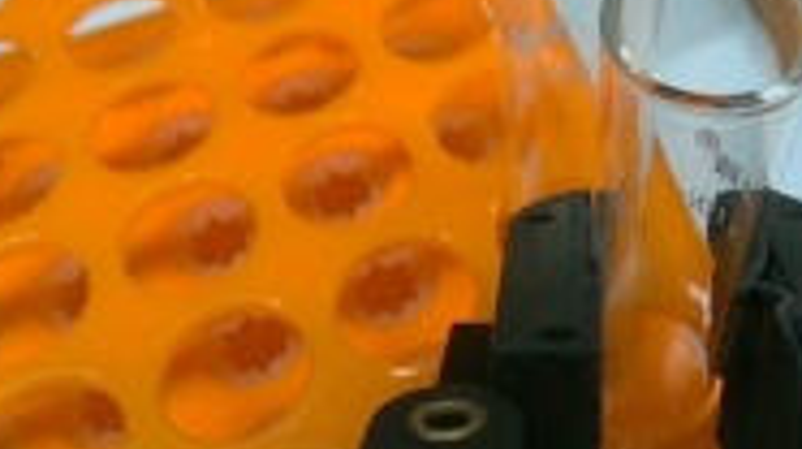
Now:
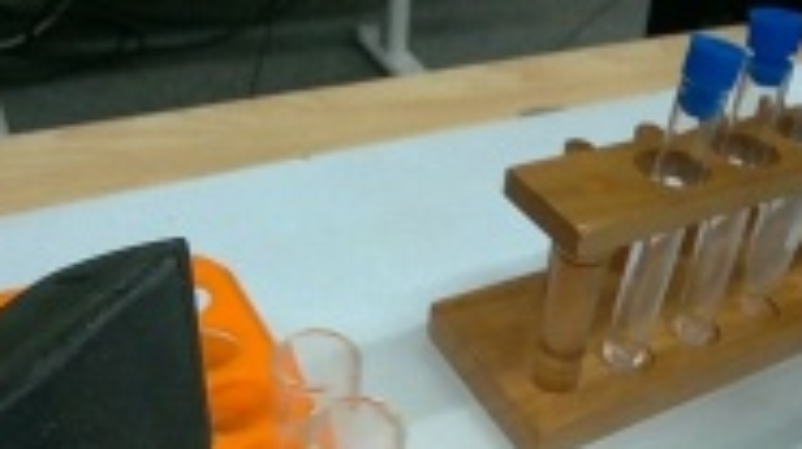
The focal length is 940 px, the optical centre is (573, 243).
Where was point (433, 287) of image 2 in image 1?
out of view
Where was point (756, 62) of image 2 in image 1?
out of view
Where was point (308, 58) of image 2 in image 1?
out of view
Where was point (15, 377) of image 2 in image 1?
on the gripper
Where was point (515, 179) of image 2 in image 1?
out of view
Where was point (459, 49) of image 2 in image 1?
out of view
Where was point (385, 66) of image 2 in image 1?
out of view
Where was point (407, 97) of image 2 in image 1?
out of view
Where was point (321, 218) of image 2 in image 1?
out of view
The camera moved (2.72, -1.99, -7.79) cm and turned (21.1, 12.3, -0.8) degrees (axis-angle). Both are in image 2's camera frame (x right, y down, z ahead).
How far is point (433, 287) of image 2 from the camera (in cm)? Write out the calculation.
In image 1: out of view, so can't triangulate
Depth by eye ≈ 34.7 cm
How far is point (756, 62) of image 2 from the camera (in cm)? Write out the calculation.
In image 1: out of view, so can't triangulate
Depth by eye ≈ 27.6 cm
